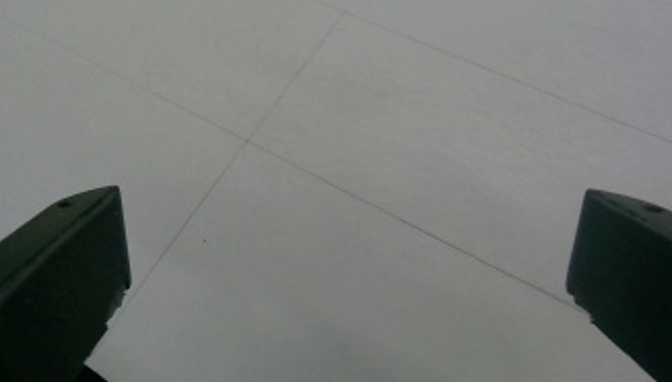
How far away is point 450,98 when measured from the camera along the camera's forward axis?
216 millimetres

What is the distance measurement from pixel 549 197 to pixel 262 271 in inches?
4.90

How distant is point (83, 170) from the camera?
19.4 centimetres

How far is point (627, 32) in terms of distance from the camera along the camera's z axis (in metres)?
0.237

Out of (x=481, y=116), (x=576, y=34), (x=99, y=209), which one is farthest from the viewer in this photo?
(x=576, y=34)

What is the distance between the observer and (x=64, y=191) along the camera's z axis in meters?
0.189

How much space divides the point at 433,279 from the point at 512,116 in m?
0.088

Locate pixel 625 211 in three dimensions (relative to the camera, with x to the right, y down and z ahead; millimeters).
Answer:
(51, 4, 82)

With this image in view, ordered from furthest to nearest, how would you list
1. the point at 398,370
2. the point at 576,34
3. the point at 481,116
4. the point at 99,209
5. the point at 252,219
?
the point at 576,34 → the point at 481,116 → the point at 252,219 → the point at 398,370 → the point at 99,209

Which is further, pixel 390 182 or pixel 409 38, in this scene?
pixel 409 38

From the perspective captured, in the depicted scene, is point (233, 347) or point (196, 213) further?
point (196, 213)

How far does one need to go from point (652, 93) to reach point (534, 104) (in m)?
0.056

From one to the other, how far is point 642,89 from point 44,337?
0.255 metres

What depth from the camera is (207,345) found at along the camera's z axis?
16.6cm

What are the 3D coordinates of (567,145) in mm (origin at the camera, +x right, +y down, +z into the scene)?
(103, -20, 207)

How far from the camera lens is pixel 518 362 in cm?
16.8

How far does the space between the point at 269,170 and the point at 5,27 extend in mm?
172

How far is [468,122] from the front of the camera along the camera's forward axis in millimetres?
211

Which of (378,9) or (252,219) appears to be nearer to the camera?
(252,219)

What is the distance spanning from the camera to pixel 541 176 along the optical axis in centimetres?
20.0

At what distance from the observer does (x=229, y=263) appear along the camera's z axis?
179mm

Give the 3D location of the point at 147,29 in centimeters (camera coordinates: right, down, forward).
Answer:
(-10.1, -8.6, 23.0)

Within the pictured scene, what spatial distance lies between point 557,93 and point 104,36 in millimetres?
231
